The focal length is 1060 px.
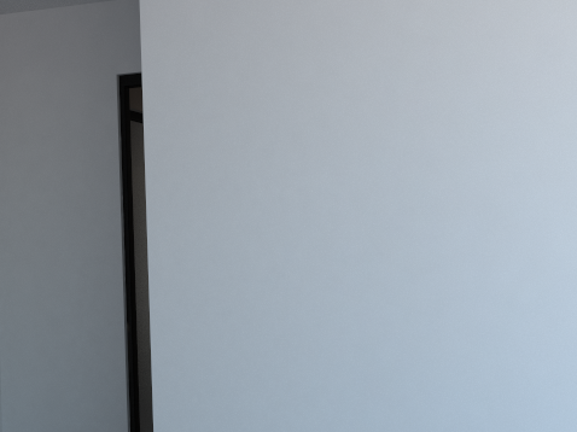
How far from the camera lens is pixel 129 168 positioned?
19.3 ft

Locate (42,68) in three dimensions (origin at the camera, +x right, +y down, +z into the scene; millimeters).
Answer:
(-1362, -817, 6017)

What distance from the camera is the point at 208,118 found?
404 centimetres

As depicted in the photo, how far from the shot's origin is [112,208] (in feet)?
19.1

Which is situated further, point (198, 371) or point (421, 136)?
point (198, 371)

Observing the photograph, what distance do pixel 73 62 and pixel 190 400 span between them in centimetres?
263

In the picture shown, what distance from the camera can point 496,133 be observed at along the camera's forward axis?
354 cm

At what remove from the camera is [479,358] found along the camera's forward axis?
3.51 meters

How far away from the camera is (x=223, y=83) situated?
158 inches

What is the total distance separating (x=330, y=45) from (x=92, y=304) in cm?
257

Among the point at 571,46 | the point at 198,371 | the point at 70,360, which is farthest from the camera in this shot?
the point at 70,360

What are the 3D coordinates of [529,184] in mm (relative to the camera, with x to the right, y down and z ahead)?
(792, -104, 3482)

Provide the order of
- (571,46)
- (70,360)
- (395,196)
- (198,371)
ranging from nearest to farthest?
(571,46) → (395,196) → (198,371) → (70,360)

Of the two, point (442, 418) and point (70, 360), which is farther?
point (70, 360)

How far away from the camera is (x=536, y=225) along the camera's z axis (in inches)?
136

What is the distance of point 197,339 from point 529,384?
1268 mm

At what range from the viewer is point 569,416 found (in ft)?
11.0

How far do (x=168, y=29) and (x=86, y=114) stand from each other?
74.5 inches

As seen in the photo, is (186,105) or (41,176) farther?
(41,176)

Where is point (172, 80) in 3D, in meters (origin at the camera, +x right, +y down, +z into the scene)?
(-0.44, -0.52, 4.12)

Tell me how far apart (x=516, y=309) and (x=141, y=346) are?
12.2ft

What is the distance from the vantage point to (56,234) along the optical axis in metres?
5.91

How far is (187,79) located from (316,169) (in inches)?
25.9
